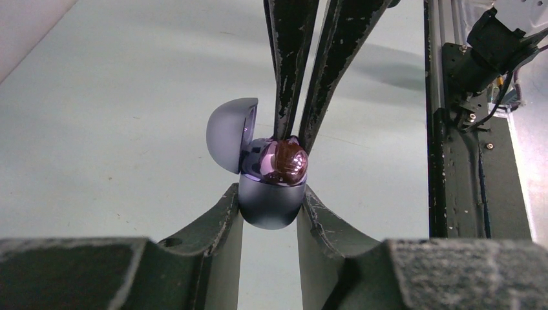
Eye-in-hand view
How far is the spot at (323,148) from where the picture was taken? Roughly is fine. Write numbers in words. Forty-four centimetres
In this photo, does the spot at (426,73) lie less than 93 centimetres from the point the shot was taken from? Yep
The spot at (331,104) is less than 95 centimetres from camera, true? Yep
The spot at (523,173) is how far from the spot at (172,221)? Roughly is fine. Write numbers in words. Fifty-four centimetres
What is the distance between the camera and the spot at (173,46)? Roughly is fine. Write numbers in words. Fifty-two centimetres
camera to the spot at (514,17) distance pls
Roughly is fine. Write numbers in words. Thirty-seven centimetres
